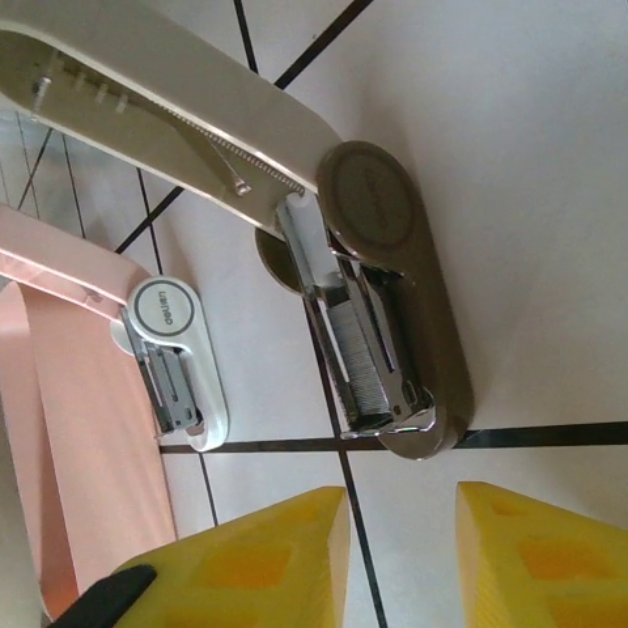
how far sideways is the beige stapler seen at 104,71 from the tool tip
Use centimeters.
For the beige stapler seen at 104,71: 4.4 cm left.
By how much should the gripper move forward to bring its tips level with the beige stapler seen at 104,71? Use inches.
0.6 in more.
